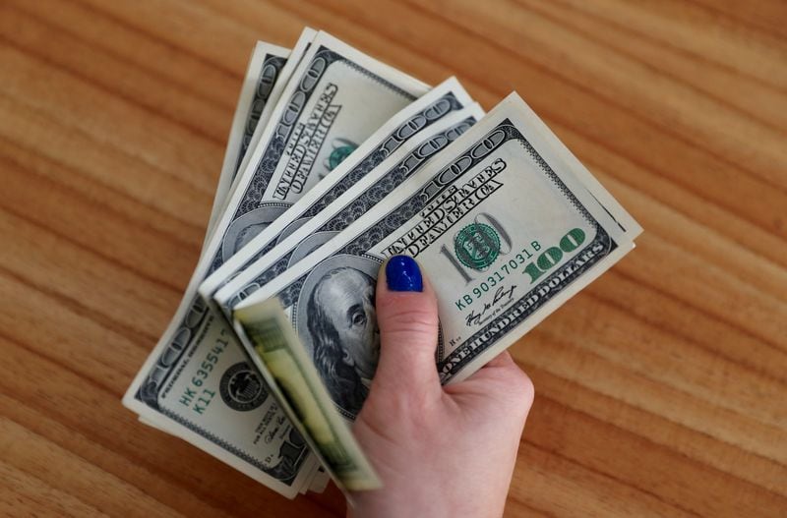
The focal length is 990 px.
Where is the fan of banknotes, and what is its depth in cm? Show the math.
Location: (332, 241)
Edge pixels: (154, 426), (532, 115)
Span in pixels = sqrt((532 - 154)^2 + (426 - 115)^2) = 489 px
Physical span: about 17.4 cm
Depth = focal length * physical span / span in pixels = 990 * 17.4 / 489 = 35.2 cm
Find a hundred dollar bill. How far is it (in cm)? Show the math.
Location: (202, 336)
Edge pixels: (198, 446), (339, 41)
Span in pixels = sqrt((339 - 198)^2 + (446 - 41)^2) = 429 px
Physical span: about 15.4 cm
Depth = focal length * physical span / span in pixels = 990 * 15.4 / 429 = 35.5 cm
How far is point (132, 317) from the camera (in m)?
0.364
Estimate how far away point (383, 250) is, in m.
0.353
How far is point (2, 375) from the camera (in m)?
0.359
